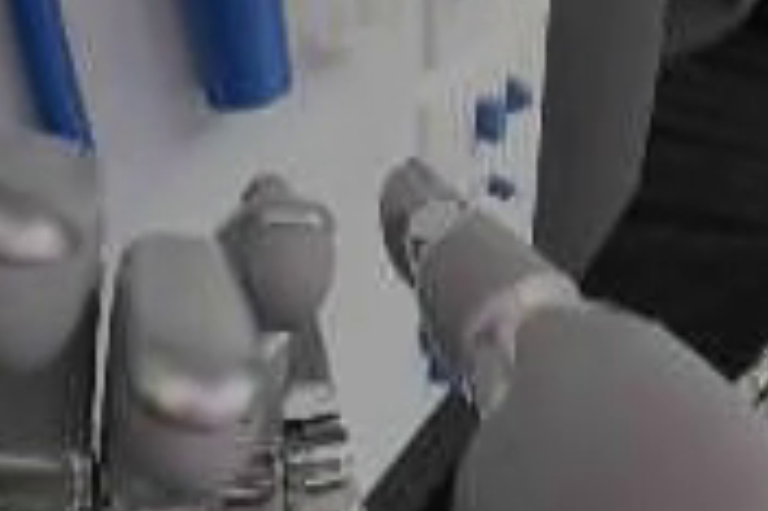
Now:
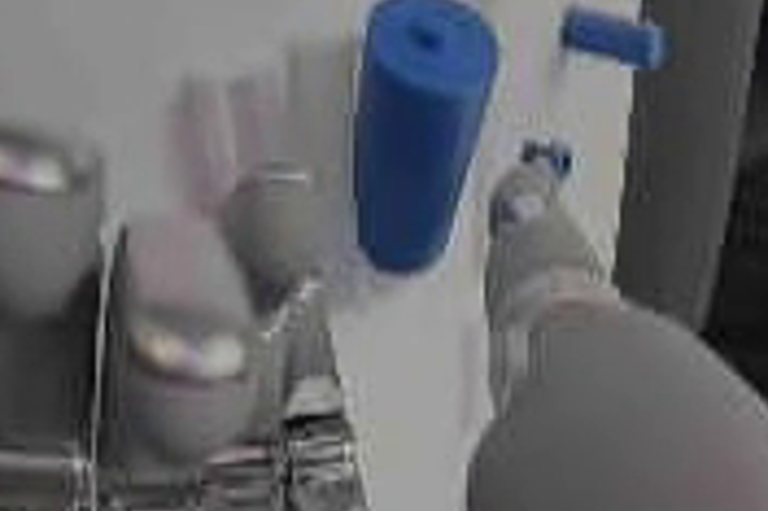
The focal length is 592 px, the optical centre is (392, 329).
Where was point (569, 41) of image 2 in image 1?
out of view
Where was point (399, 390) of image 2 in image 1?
[361, 149]
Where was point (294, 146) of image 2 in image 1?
out of view
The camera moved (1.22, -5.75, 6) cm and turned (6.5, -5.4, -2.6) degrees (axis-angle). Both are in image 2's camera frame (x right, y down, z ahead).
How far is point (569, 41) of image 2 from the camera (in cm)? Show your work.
Match in image 1: out of view, so can't triangulate
Estimated depth ~ 23.9 cm
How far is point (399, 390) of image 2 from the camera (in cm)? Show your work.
Match in image 1: (361, 149)
Lens distortion: too large to triangulate
Estimated depth ~ 23.2 cm
